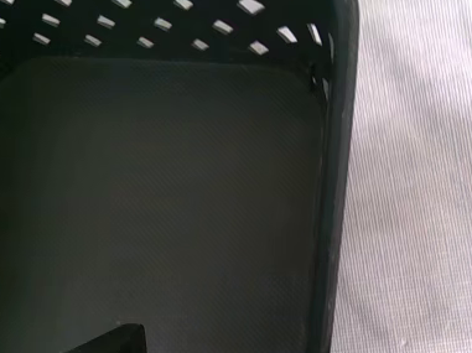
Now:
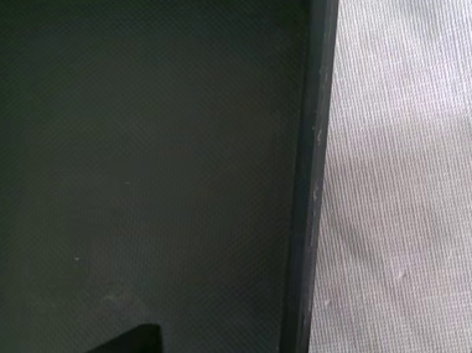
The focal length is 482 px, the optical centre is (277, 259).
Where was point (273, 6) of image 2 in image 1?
[293, 102]
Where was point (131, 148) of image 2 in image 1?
[167, 224]
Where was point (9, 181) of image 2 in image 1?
[58, 250]
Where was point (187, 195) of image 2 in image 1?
[216, 267]
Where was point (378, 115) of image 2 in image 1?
[385, 199]
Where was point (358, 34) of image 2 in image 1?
[368, 128]
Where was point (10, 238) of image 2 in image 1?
[59, 301]
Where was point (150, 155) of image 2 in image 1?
[183, 231]
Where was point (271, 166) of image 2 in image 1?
[290, 244]
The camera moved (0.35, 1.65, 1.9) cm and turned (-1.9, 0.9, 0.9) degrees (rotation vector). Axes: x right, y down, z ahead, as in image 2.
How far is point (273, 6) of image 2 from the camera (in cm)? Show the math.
Match in image 1: (293, 102)
Lens distortion: small
With the camera's turn undone = (293, 102) rotated by (1.9, -0.9, -0.9) degrees = (283, 84)
Disparity in y = 84 − 6 = 78 px
Pixels from centre = 84 − 259 = -175 px
Depth = (focal length × move down − pixels from centre × move ahead) ÷ disparity = (482 × 1.65 − (-175) × 1.9) ÷ 78 = (795.3 − (-332.5)) ÷ 78 = 1127.8 ÷ 78 = 14.5 cm
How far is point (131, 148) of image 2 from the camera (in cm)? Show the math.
Match in image 1: (167, 224)
Lens distortion: small
With the camera's turn undone = (167, 224) rotated by (1.9, -0.9, -0.9) degrees = (158, 210)
Disparity in y = 210 − 148 = 62 px
Pixels from centre = 210 − 259 = -49 px
Depth = (focal length × move down − pixels from centre × move ahead) ÷ disparity = (482 × 1.65 − (-49) × 1.9) ÷ 62 = (795.3 − (-93.1)) ÷ 62 = 888.4 ÷ 62 = 14.3 cm
